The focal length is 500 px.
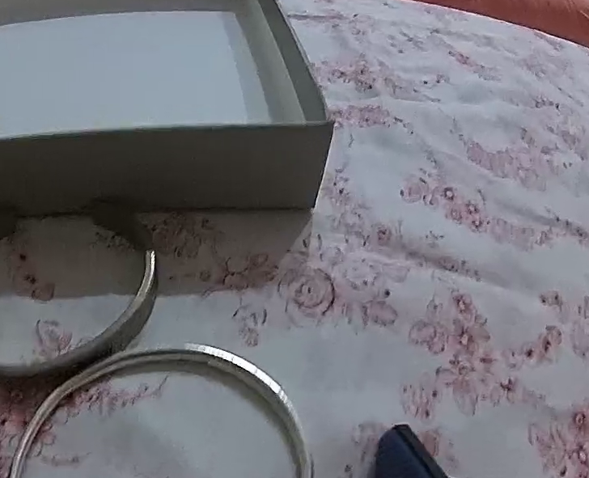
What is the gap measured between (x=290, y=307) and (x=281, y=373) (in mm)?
21

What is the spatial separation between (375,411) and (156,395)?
5.7 cm

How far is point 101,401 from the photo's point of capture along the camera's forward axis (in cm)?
11.2

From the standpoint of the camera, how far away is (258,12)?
9.85 inches

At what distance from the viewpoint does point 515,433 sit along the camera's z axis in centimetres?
12.5

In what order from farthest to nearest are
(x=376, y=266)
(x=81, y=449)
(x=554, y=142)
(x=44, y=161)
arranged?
(x=554, y=142) > (x=376, y=266) > (x=44, y=161) > (x=81, y=449)

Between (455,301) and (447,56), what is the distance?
0.200 meters

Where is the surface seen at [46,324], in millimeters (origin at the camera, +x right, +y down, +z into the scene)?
(-68, 23, 124)

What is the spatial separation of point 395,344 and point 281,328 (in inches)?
1.31

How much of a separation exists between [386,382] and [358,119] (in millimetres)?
127

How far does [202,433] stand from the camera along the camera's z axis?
0.367 ft

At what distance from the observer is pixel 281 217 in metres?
0.166

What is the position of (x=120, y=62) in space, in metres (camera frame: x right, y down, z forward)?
(-0.081, -0.089, 0.226)

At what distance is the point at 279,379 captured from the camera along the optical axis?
0.126 meters

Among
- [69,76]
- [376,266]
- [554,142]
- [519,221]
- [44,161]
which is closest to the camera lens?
[44,161]

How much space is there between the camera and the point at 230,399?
4.72 inches

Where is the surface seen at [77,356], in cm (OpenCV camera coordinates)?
(-5.4, 2.9, 11.4)

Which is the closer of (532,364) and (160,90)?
(532,364)

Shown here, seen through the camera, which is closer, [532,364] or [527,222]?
[532,364]

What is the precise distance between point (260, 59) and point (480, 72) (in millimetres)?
146

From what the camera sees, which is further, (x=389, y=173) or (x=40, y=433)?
(x=389, y=173)

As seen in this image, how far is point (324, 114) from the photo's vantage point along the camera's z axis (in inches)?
5.95

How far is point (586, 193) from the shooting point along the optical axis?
0.219 meters
